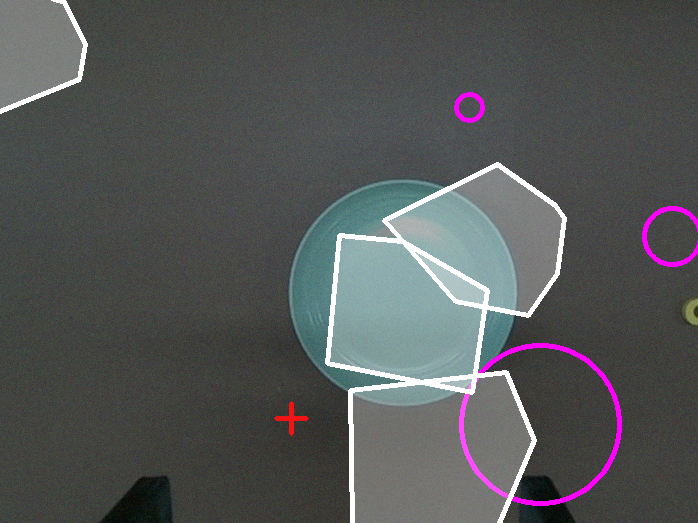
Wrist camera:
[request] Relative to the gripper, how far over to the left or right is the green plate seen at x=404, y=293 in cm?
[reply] 3 right
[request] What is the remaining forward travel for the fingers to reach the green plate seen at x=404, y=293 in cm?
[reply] 37
